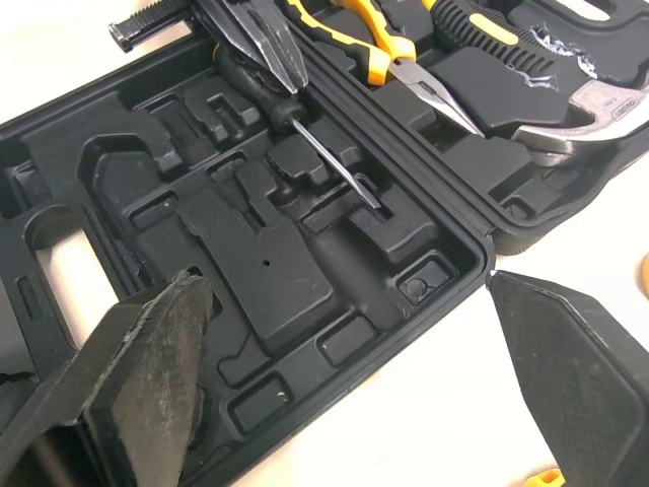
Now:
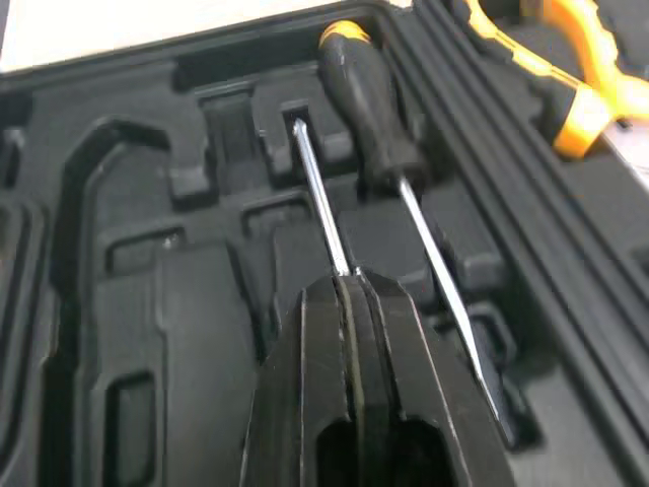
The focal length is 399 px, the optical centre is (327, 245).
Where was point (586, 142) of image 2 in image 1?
[383, 76]
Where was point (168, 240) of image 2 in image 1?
[165, 202]
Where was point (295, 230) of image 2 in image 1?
[246, 166]
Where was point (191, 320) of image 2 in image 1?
[209, 227]
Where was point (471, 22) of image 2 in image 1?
[302, 19]
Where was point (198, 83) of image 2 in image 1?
[136, 101]
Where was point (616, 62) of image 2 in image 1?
[386, 27]
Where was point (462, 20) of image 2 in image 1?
[297, 19]
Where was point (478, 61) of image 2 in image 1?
[312, 44]
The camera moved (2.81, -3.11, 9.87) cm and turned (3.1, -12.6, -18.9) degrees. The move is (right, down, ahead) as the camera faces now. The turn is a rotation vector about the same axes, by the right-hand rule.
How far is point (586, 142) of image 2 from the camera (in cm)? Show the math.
In image 1: (383, 76)
Lens distortion: small
With the camera's turn undone = (383, 76) rotated by (-3.1, 12.6, 18.9) degrees = (526, 133)
Disparity in x = 526 - 586 = -60 px
Pixels from centre = 526 - 327 = 199 px
Depth = (focal length · move right - pixels from centre · move ahead) / disparity = (399 · 2.81 - 199 · 9.87) / (-60) = (1121.19 - 1964.13) / (-60) = -842.94 / (-60) = 14.0 cm
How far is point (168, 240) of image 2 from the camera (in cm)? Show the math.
In image 1: (165, 202)
Lens distortion: small
With the camera's turn undone = (165, 202) rotated by (-3.1, 12.6, 18.9) degrees = (277, 192)
Disparity in x = 277 - 168 = 109 px
Pixels from centre = 277 - 327 = -50 px
Depth = (focal length · move right - pixels from centre · move ahead) / disparity = (399 · 2.81 - (-50) · 9.87) / 109 = (1121.19 - (-493.5)) / 109 = 1614.69 / 109 = 14.8 cm
